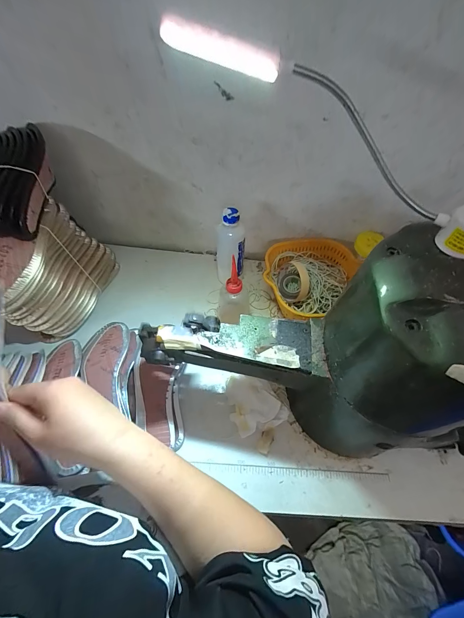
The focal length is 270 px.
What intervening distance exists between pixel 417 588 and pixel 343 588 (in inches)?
10.22

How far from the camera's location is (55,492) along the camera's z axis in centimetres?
26.0

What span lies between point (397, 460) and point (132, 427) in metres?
0.439

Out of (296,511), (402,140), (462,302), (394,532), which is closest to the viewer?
(462,302)

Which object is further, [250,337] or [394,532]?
[394,532]

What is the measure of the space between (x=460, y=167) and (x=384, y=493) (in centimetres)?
56.8

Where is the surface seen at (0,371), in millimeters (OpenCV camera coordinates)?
(-228, 65, 287)

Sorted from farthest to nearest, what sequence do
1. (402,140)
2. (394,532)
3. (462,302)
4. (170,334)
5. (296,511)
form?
1. (394,532)
2. (402,140)
3. (296,511)
4. (170,334)
5. (462,302)

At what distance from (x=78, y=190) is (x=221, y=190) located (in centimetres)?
29.0

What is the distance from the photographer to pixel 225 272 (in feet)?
2.016

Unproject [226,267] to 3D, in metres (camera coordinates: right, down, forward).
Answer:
(-0.008, -0.086, 0.602)

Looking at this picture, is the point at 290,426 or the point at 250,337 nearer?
the point at 250,337

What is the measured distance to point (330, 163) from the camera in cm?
50.6

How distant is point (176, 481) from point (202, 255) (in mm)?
523

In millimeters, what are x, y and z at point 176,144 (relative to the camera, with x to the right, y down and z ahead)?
(-90, -274, 494)

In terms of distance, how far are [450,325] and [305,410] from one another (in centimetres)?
29.6

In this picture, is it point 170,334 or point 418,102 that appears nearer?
point 170,334

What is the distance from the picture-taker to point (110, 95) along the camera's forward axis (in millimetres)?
470

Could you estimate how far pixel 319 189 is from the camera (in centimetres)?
54.8

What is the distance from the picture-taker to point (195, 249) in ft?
2.286

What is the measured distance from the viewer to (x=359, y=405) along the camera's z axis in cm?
30.0

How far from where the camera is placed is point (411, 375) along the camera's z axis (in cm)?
22.3

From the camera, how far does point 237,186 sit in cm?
54.9
